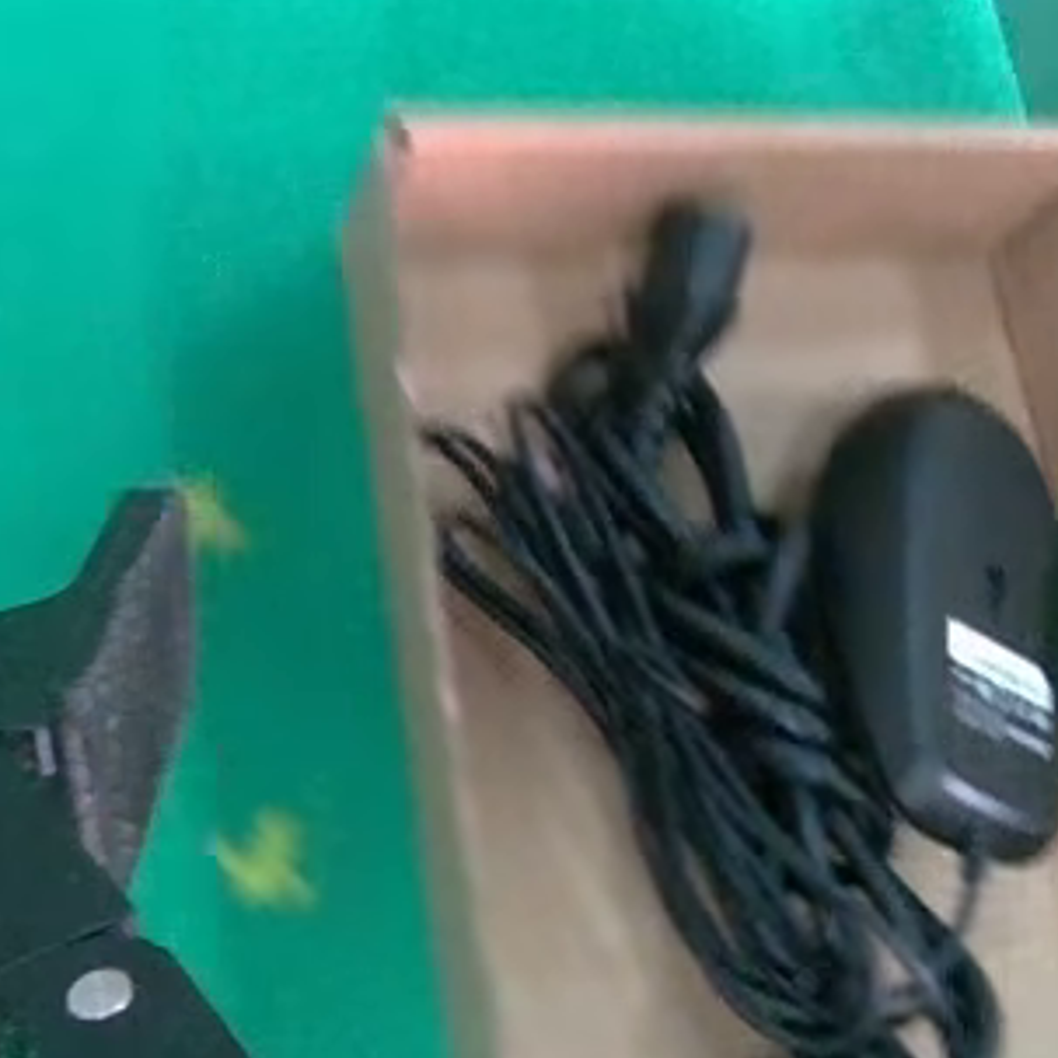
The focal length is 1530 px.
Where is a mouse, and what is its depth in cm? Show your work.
Position in the image: (948, 616)
Edge pixels: (922, 388), (943, 841)
Span in pixels = √((943 - 922)² + (841 - 388)²) = 453 px
Physical span ≈ 10.3 cm
Depth = focal length · physical span / span in pixels = 1530 · 10.3 / 453 = 34.8 cm
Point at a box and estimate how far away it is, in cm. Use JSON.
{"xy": [396, 392], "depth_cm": 30.5}
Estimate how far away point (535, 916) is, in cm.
31.4
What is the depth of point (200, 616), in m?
0.312
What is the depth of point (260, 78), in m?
0.358
